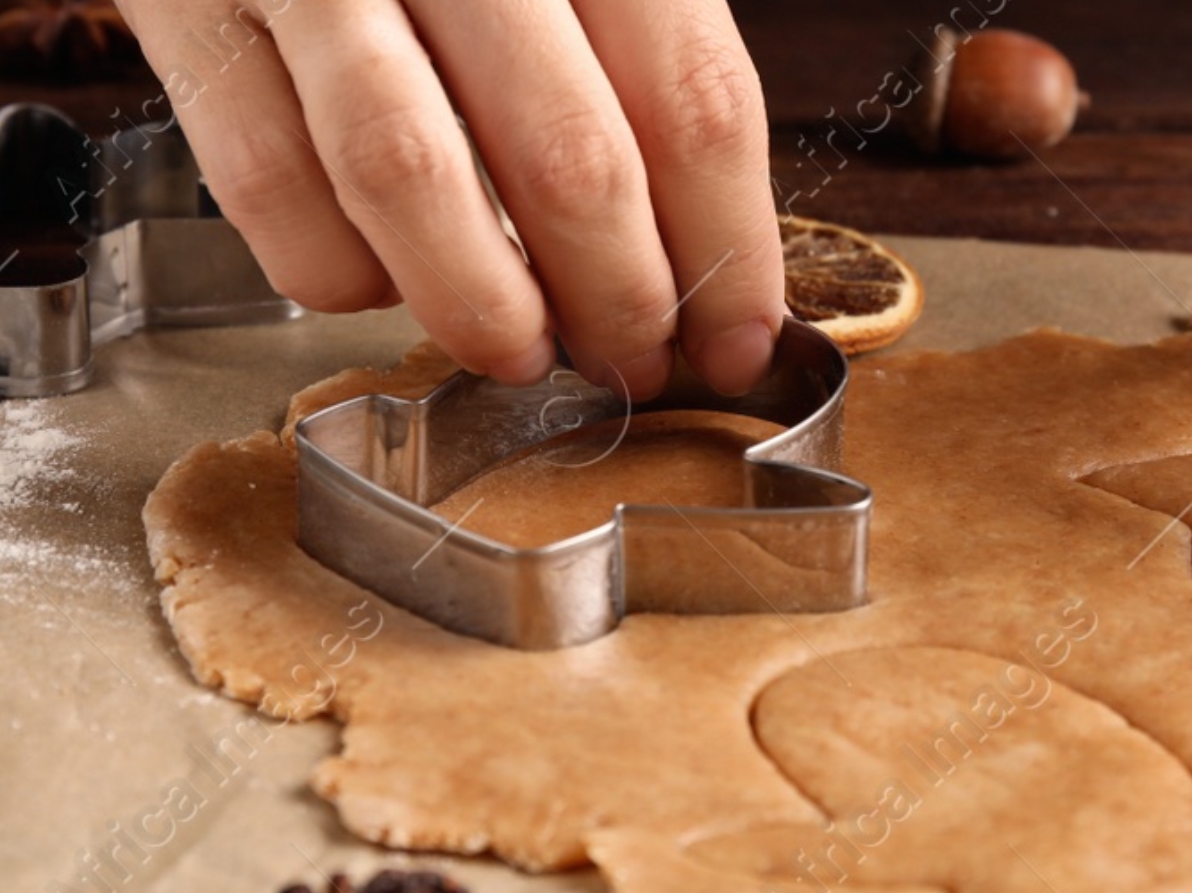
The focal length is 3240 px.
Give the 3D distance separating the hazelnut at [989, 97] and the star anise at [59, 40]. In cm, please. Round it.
about 15 centimetres
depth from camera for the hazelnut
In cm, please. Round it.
about 50 centimetres
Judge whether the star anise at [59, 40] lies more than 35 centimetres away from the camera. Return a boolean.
true
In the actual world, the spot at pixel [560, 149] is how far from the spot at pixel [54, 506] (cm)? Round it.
about 8 centimetres
